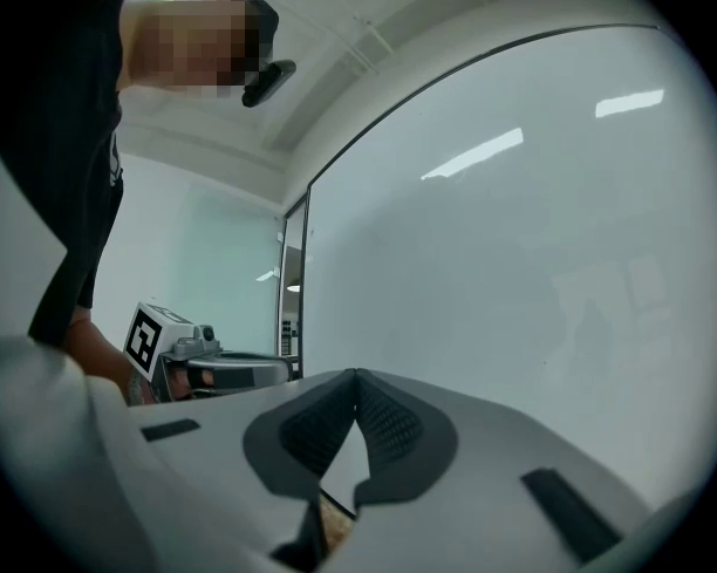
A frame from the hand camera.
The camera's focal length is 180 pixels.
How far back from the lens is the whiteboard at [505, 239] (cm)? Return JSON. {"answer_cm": 15.6}
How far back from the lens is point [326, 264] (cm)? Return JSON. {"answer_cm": 38.6}
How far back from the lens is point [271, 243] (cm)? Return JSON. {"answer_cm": 147.1}
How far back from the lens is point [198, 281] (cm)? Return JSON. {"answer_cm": 101.0}
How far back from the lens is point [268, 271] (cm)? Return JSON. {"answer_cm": 142.5}
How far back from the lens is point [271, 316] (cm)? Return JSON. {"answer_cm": 138.8}
